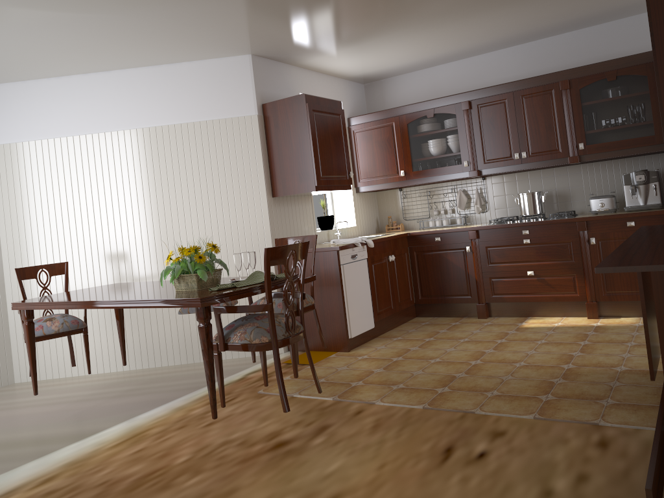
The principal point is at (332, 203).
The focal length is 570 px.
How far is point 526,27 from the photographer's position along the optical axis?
4.84m

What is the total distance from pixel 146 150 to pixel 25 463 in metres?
2.51

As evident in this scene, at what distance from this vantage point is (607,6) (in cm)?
453

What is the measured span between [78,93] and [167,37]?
1.14m

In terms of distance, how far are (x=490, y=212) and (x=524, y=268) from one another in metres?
0.86

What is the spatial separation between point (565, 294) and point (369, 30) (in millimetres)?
2655

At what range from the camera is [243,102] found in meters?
4.70

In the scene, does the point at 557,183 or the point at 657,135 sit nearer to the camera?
the point at 657,135

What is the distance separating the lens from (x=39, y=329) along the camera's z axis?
3.62m

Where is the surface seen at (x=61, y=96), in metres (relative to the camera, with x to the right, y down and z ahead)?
(-2.23, -0.87, 4.72)

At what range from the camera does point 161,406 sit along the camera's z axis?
3571 mm

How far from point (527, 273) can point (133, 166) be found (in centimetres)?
340

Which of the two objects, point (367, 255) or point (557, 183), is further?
point (557, 183)

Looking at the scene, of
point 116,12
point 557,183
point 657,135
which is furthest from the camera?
point 557,183

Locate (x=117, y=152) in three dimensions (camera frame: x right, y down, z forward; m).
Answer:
(-1.75, -0.42, 4.69)

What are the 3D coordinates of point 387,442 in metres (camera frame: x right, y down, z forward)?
(0.25, 1.09, 2.62)

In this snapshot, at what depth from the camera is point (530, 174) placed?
211 inches

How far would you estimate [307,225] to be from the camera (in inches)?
201

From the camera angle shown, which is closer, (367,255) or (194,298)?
(194,298)

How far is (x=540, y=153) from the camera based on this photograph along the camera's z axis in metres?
4.87

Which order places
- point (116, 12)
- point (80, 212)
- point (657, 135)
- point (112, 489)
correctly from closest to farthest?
point (112, 489) → point (116, 12) → point (657, 135) → point (80, 212)

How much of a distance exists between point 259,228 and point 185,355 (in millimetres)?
1187

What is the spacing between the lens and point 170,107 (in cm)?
470
